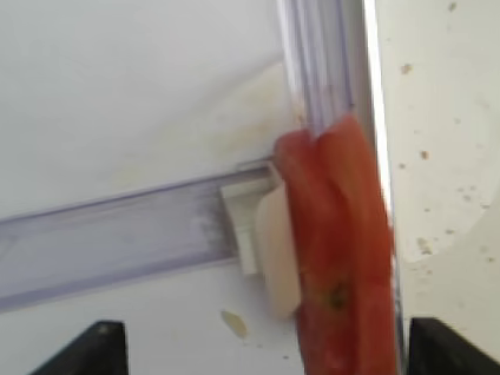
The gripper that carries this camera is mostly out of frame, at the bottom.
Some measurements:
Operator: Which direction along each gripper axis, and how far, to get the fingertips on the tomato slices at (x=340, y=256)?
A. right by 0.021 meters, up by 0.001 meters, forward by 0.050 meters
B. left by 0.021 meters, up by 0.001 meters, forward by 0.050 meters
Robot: A. right by 0.021 meters, up by 0.001 meters, forward by 0.050 meters
